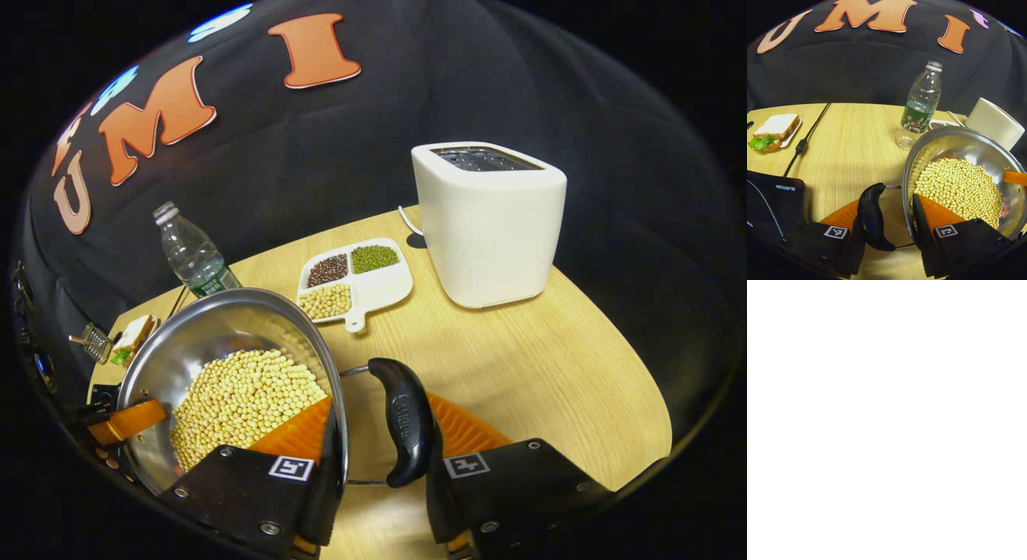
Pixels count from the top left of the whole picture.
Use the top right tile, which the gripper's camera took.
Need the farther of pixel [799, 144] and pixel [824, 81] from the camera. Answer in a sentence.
It's pixel [824, 81].
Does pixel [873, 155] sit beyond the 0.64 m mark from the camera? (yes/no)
No
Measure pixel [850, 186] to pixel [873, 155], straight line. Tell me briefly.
Roughly 0.094 m in a straight line.
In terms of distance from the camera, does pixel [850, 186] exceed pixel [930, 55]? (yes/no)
No
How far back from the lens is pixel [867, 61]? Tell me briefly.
About 0.348 m.
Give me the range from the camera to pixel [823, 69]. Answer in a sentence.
It's roughly 0.339 m from the lens.
